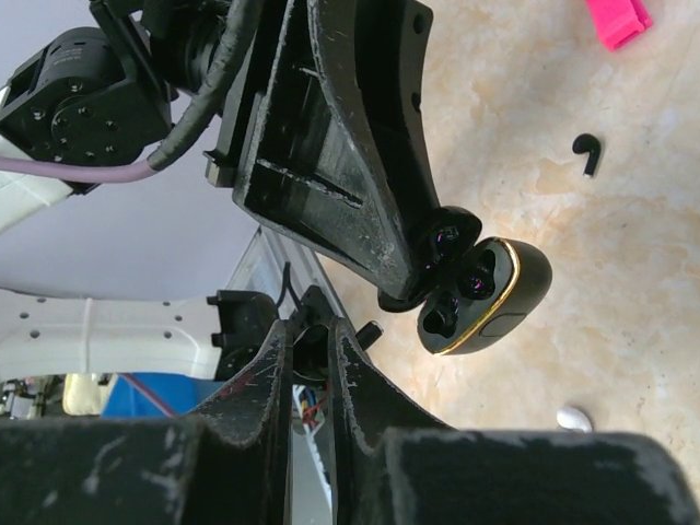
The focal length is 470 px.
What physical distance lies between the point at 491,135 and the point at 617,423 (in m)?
0.25

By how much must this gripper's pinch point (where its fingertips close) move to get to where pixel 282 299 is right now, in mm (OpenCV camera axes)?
(-83, 29, 502)

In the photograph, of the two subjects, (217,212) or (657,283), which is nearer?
(657,283)

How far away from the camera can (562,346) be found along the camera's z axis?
335 mm

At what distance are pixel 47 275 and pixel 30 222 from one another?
3.56 inches

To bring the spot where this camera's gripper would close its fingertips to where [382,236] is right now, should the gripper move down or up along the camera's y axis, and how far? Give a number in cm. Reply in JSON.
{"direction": "up", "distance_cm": 3.1}

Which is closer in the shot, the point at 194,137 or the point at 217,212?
the point at 194,137

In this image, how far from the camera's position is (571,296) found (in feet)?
1.11

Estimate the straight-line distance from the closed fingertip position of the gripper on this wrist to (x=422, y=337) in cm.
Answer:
5.6

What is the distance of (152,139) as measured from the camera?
0.25 m

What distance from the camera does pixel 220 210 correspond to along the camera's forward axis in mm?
725

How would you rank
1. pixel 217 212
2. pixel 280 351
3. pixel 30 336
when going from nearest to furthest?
pixel 280 351 → pixel 30 336 → pixel 217 212

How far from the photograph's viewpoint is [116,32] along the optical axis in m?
0.22

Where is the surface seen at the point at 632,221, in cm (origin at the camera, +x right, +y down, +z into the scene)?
(18.5, -2.7, 31.7)

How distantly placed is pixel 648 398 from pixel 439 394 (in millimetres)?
163

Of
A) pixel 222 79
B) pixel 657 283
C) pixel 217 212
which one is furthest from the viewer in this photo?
pixel 217 212

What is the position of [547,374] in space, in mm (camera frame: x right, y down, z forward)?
(139, 79, 339)

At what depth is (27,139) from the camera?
9.34 inches

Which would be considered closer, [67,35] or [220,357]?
[67,35]

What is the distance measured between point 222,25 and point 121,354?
295 mm

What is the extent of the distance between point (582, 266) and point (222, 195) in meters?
0.53

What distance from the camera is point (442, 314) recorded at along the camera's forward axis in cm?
18.1

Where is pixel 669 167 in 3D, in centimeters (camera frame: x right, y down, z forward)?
(20.2, -6.0, 30.6)

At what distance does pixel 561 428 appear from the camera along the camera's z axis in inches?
12.63

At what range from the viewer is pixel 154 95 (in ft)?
0.79

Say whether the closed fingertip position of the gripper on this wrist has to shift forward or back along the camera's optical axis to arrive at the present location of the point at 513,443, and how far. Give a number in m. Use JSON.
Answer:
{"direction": "back", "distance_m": 0.114}

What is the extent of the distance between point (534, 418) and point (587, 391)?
0.145ft
